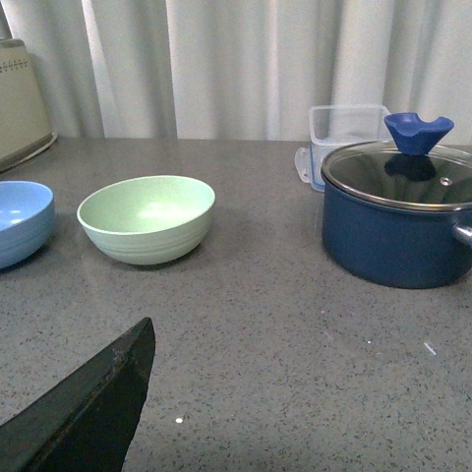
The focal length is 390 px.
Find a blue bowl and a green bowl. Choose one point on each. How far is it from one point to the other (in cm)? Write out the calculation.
Blue bowl: pixel (7, 216), depth ≈ 44.4 cm
Green bowl: pixel (145, 220), depth ≈ 44.9 cm
Offset in the image plane ≈ 15.7 cm
Depth offset = 44.9 − 44.4 = 0.5 cm
Distance = √(offset in the image plane² + depth offset²) = √(15.7² + 0.5²) = 15.7 cm
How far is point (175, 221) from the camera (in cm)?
45.4
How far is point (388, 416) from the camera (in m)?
0.251
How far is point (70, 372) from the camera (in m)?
0.283
